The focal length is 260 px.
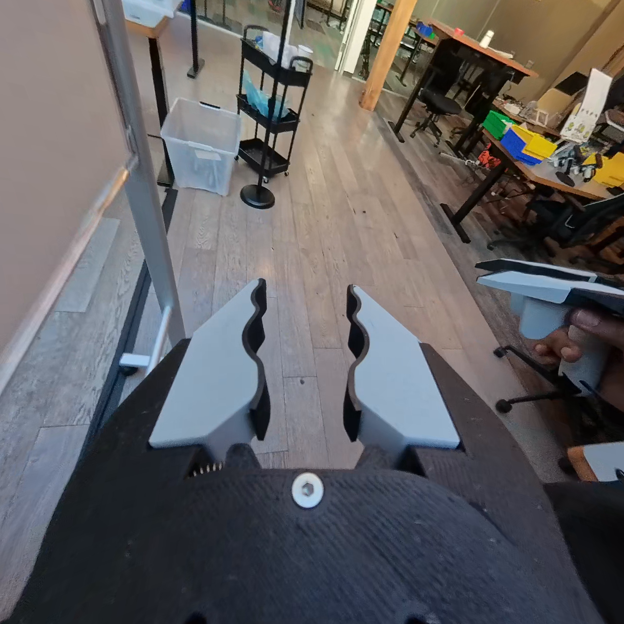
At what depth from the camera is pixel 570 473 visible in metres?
1.340

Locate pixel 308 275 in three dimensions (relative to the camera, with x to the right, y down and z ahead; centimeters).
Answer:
(-2.3, -22.4, 162.1)

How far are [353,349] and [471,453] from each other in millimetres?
59

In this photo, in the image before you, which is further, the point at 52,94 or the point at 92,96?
the point at 92,96

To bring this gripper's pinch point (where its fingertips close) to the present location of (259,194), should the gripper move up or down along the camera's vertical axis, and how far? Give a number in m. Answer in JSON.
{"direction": "up", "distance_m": 0.812}

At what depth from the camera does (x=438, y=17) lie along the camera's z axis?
372.3 cm

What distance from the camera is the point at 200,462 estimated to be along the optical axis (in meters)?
0.059

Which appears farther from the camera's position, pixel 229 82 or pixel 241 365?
pixel 229 82

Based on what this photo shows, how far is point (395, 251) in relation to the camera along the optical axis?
2.037 m

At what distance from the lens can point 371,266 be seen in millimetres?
1855

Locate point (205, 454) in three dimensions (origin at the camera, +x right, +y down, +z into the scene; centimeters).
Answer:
(-2.5, 3.3, 6.1)

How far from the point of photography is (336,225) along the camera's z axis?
6.560 feet

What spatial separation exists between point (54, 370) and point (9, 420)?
0.184m

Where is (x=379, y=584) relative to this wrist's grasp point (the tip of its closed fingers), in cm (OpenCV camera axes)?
(1.0, 5.6, -11.3)

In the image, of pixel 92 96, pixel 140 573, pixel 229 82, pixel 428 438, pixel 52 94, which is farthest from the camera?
pixel 229 82

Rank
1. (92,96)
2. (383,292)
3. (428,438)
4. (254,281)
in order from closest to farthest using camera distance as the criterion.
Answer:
(428,438)
(254,281)
(92,96)
(383,292)

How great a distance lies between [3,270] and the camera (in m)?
0.196

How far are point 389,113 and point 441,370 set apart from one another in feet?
16.697

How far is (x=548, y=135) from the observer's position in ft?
11.505

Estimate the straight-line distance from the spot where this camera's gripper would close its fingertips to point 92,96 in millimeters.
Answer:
345

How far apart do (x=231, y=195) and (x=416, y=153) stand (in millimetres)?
2773

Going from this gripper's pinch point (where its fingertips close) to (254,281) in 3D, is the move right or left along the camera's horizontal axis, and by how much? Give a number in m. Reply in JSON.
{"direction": "left", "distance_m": 0.028}

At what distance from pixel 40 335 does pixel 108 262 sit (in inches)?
16.78

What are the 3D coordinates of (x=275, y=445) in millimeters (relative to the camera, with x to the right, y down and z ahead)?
(-147, 535, 1053)

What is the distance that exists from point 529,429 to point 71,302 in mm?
2357

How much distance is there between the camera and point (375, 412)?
69 mm

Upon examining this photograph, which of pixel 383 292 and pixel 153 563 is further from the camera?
pixel 383 292
